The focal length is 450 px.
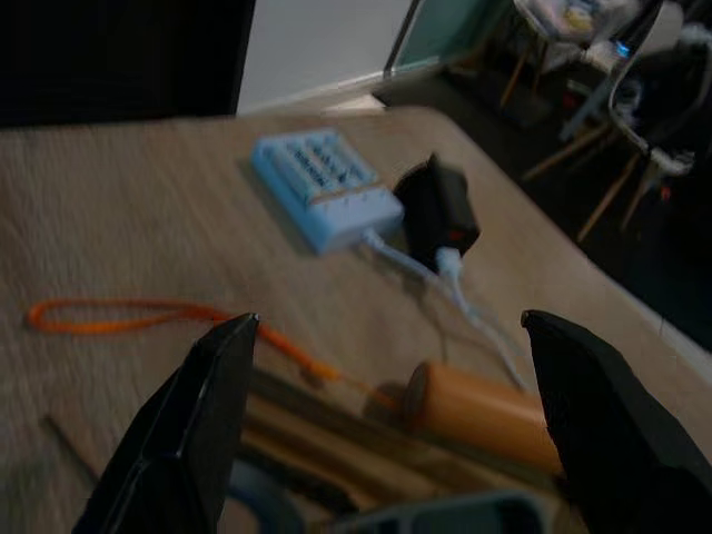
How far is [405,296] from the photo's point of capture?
9.87 inches

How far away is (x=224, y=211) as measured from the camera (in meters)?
0.24

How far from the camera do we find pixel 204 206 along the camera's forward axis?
0.24 metres

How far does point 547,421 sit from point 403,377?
0.393 ft

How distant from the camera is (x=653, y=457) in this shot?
0.212 feet

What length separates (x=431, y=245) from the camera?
0.855ft

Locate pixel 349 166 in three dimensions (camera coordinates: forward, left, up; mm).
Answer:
(296, 4, 62)

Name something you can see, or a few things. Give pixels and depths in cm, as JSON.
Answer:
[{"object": "light blue box", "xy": [324, 185], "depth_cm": 27.0}, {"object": "black charger", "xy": [437, 209], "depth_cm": 26.4}, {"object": "thin orange strap", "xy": [124, 316], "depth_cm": 18.3}, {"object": "orange cylinder", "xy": [478, 414], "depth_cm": 19.2}]

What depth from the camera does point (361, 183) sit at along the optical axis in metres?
0.29

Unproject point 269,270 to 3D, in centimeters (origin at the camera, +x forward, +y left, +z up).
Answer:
(22.7, 4.3, -0.4)

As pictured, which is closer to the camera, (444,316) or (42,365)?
(42,365)

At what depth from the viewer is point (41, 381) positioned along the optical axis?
0.15 meters

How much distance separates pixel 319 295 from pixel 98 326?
98 millimetres

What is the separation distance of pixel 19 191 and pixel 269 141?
129 mm

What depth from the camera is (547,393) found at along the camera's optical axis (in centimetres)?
9.9

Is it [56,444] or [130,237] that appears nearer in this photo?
[56,444]

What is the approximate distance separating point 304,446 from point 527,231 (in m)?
0.26
